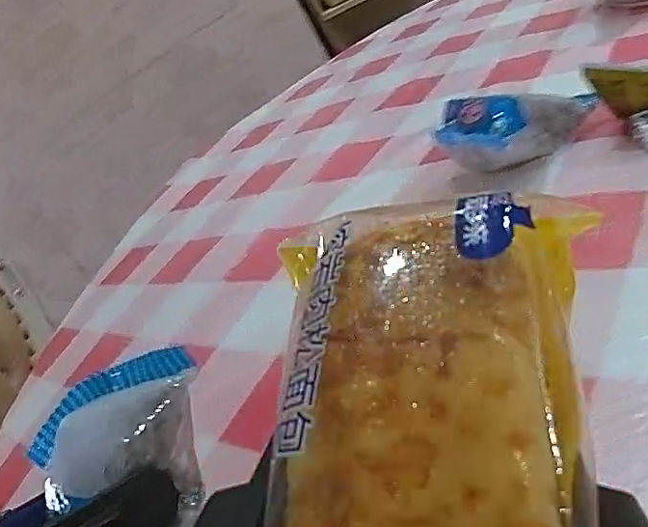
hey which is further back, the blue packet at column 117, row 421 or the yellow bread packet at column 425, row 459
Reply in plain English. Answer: Of the blue packet at column 117, row 421 and the yellow bread packet at column 425, row 459, the one sitting further away is the blue packet.
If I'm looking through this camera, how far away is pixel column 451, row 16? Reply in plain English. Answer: Along the camera's viewing axis, pixel column 451, row 16 is 70.2 cm out.
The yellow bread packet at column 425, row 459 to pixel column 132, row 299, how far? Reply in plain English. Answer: A string stretched from the yellow bread packet at column 425, row 459 to pixel column 132, row 299 would measure 43.4 cm.
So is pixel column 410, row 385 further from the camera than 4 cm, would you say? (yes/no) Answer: yes
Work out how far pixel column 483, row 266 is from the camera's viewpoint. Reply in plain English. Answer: Pixel column 483, row 266 appears at a camera distance of 10.3 cm.
